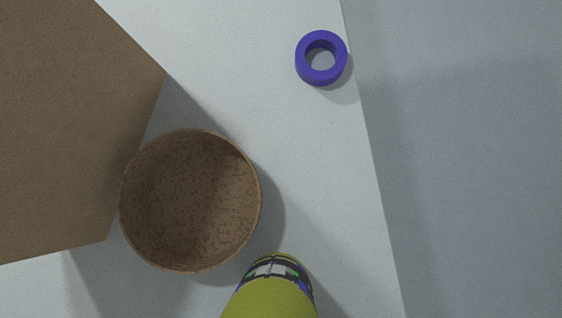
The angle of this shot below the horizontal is 83 degrees.
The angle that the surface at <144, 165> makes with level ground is 87 degrees.
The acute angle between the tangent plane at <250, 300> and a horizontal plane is 60 degrees.
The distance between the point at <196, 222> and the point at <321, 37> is 9in.
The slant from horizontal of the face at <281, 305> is 60 degrees.
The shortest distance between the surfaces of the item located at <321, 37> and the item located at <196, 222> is 4in.
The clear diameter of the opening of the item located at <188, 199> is 5in.
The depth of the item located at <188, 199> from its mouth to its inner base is 2in.
